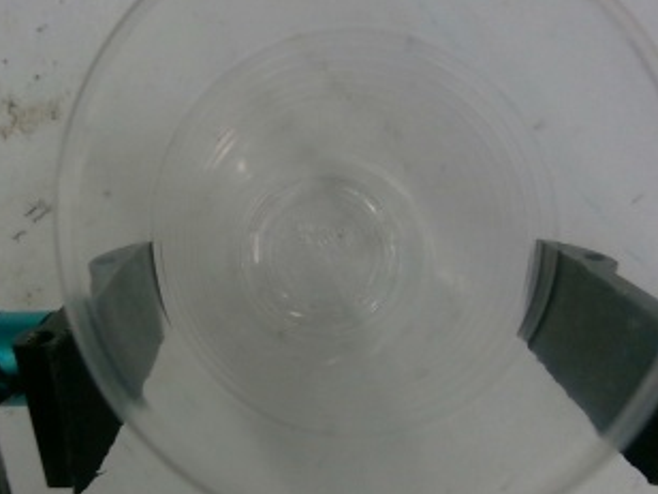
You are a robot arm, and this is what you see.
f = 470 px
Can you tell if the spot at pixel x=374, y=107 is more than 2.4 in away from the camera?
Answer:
yes
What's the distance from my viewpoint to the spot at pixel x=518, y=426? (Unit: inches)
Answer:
5.6 in
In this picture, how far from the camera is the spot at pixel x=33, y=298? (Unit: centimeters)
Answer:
13.4 cm
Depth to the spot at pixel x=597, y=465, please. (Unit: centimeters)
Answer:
14.5 cm
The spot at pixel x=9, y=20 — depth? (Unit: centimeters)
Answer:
14.1 cm
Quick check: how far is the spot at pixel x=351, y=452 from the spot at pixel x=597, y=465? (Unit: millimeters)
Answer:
74 mm
